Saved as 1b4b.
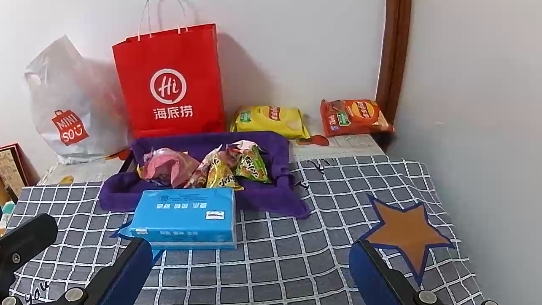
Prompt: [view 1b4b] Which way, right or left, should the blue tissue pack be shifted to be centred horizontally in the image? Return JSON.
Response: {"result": "right"}

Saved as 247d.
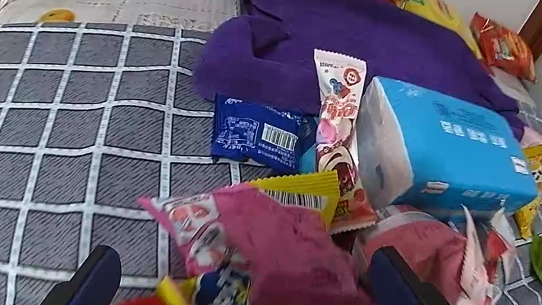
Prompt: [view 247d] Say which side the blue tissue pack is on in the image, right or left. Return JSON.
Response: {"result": "right"}

